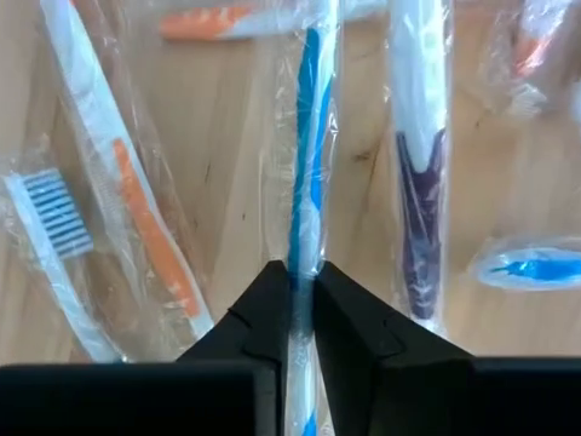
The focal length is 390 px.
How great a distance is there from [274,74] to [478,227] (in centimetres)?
8.4

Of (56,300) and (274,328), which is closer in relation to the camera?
(274,328)

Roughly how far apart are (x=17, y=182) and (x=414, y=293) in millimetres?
127

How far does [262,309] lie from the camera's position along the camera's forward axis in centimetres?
7.6

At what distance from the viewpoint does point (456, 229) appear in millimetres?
133

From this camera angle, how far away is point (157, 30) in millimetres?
120

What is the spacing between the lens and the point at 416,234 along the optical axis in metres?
0.119

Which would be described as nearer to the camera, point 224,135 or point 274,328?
point 274,328

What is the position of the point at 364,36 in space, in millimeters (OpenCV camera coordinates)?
(23, -56, 123)

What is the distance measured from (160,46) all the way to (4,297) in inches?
3.90

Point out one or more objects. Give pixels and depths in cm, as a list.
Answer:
- blue-and-white toothbrush [308, 133]: 9.5 cm

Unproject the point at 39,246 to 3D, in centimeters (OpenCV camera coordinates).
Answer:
(-7.8, 0.9, 11.8)

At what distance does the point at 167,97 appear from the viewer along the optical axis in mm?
123

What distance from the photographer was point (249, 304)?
0.258 ft

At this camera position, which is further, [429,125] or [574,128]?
[574,128]

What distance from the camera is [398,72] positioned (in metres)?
0.107

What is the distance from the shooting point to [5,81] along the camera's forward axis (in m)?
0.120

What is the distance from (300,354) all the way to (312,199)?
1.55 inches
